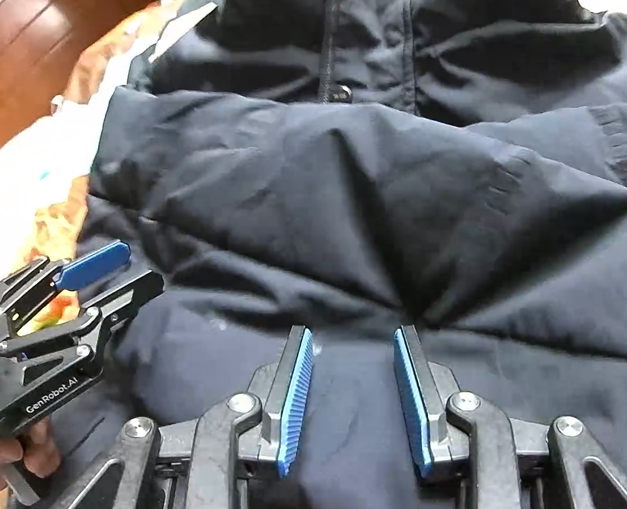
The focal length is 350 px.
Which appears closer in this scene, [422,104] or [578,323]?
[578,323]

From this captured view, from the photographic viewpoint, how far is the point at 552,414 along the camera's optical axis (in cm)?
7.0

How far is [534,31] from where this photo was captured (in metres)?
0.128

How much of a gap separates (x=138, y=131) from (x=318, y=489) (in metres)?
0.267

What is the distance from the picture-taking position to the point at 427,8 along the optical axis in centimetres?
15.8

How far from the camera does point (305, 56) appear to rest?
0.672 feet

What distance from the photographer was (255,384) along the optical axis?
93mm

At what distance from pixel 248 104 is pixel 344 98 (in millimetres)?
58

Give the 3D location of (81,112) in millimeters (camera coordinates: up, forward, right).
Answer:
(263, 515, -451)

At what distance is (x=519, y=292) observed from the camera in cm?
9.8

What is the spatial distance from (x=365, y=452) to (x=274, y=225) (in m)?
0.096

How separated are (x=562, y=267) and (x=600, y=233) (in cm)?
2.0

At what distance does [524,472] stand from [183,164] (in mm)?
215

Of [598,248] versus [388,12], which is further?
[388,12]

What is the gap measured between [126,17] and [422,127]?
4.365 ft

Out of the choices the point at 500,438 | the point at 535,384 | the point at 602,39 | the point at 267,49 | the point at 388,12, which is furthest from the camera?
the point at 267,49

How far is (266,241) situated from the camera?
147 millimetres

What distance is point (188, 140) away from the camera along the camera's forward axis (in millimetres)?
201

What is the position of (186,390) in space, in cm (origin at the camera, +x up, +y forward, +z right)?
(-5.0, 11.6, -4.8)

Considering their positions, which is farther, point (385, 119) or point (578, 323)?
point (385, 119)

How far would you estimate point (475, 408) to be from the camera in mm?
70

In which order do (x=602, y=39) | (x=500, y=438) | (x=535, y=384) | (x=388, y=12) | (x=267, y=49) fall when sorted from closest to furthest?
(x=500, y=438)
(x=535, y=384)
(x=602, y=39)
(x=388, y=12)
(x=267, y=49)

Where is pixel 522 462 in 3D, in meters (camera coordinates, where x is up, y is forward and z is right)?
(-0.048, 0.058, 0.046)
